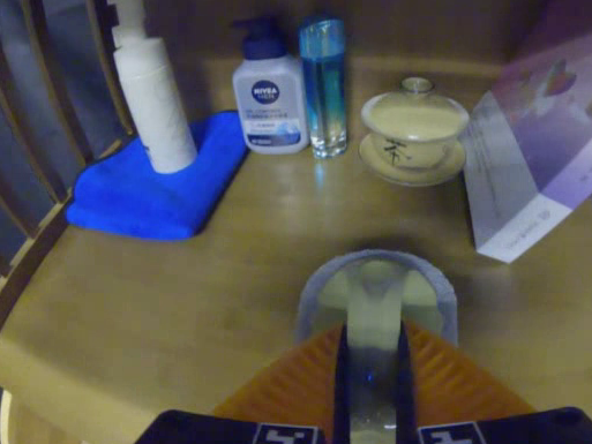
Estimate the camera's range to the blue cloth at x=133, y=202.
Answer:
27.2 cm
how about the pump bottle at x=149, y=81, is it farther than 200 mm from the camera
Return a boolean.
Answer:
True
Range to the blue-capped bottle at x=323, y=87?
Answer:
26.2 cm
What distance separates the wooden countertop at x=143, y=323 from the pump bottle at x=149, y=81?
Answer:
19.9 cm
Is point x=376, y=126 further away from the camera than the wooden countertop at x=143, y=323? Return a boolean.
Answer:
True
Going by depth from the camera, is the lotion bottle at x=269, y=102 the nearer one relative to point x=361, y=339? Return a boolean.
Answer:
False
